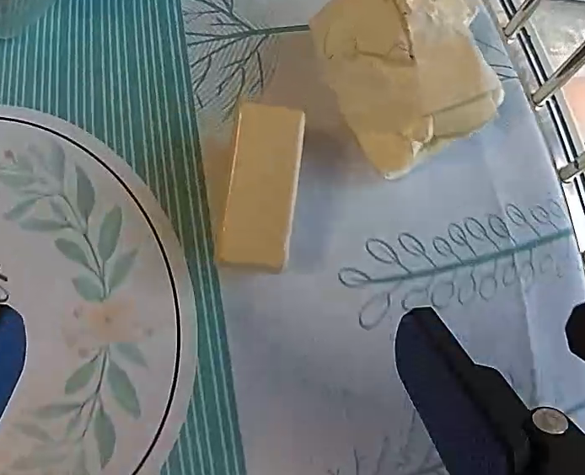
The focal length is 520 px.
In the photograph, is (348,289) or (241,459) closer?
(241,459)

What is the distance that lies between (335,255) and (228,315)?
0.051m

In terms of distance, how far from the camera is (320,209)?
222 mm

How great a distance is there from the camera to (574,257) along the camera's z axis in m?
0.240

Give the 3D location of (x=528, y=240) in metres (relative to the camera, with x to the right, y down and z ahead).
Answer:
(0.117, 0.004, 0.237)

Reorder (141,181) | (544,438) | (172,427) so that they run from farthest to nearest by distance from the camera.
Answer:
1. (141,181)
2. (172,427)
3. (544,438)

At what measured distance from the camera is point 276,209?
17.9cm

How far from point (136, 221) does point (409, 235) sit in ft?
0.385

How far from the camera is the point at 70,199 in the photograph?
0.204 metres

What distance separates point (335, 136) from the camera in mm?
233

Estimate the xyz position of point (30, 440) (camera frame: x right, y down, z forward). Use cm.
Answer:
(-9.9, 8.4, 17.6)

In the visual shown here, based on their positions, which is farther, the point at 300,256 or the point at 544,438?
the point at 300,256

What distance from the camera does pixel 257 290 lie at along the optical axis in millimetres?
208

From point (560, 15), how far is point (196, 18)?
1261 millimetres

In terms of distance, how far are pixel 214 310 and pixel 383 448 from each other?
9.1 centimetres

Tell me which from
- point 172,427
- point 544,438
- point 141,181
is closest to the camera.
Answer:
point 544,438

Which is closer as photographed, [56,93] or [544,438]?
[544,438]

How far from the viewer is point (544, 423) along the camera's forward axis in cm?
8.1

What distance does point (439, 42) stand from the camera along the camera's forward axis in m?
0.177

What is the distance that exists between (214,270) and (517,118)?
0.177m

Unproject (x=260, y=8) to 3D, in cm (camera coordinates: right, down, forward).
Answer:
(-1.4, -11.6, 24.6)

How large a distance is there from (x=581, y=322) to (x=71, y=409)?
184 mm

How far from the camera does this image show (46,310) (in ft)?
0.625
